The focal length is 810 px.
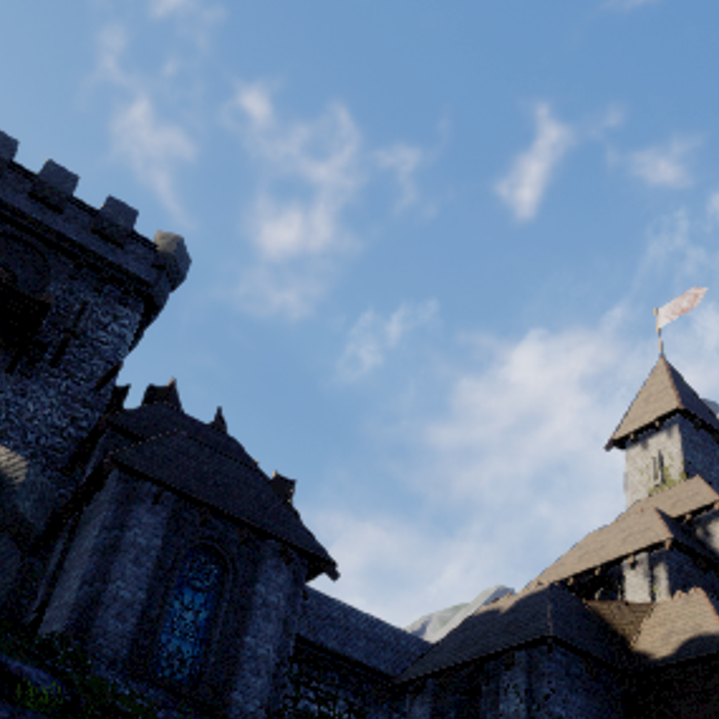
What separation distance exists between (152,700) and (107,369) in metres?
14.2

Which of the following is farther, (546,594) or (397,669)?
(397,669)

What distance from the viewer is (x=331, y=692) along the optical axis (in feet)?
114

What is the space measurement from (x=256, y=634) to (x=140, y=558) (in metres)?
3.60

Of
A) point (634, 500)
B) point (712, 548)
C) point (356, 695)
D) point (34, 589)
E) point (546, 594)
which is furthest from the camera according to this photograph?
point (634, 500)

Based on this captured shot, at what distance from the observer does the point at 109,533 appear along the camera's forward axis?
19.0 m

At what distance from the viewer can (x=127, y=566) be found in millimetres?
18622

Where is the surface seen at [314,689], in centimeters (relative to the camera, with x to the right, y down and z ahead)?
(-205, 1476, 3430)

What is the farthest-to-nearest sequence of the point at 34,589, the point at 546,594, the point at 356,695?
the point at 356,695
the point at 546,594
the point at 34,589

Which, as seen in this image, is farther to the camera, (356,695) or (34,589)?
(356,695)

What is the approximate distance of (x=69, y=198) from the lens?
30291 millimetres

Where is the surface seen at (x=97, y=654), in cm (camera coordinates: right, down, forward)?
(-597, 672, 1701)

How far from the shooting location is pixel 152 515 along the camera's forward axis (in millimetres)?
19775

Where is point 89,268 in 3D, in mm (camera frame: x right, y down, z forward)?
(-10344, -3346, 30259)

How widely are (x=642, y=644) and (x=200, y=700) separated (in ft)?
43.0

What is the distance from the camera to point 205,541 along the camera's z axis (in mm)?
20563

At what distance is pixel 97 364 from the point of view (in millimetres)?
28244

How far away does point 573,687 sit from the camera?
2166 cm

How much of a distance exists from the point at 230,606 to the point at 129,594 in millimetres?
2813

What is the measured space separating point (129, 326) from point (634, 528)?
20.3 metres

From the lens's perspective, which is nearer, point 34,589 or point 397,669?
point 34,589

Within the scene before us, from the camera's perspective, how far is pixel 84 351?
28.2 metres

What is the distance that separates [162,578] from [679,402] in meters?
28.6
